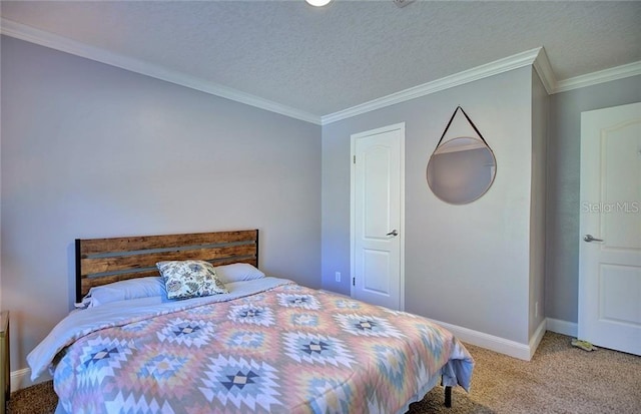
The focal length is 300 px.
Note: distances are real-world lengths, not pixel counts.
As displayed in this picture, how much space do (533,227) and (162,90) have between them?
11.2ft

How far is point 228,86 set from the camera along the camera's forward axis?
3.04 meters

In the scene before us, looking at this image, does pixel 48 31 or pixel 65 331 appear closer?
pixel 65 331

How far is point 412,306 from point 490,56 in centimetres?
241

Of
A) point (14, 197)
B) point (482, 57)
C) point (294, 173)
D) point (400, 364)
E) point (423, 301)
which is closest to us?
point (400, 364)

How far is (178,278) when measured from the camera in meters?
2.27

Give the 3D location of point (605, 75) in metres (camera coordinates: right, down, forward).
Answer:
(2.55, -1.17, 2.71)

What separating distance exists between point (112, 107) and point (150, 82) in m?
0.39

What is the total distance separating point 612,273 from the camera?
2.65m

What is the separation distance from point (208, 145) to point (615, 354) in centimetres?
405

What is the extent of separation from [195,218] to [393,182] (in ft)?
6.86

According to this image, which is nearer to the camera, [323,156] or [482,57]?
[482,57]

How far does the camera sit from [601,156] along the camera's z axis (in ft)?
8.85

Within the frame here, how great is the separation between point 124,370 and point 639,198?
12.4 feet

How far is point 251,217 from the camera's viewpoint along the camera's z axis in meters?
3.35

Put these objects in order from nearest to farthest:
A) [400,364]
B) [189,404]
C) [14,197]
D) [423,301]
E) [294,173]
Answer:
[189,404] < [400,364] < [14,197] < [423,301] < [294,173]

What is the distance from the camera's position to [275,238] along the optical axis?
3.58 metres

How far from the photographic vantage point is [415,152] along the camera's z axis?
125 inches

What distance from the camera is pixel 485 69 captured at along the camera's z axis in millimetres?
2617

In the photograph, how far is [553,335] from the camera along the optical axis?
2.93 metres

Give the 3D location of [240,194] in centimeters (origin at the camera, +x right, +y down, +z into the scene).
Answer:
(-85, -13, 325)

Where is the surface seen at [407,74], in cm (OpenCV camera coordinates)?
(79, -121, 277)

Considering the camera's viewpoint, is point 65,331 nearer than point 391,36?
Yes
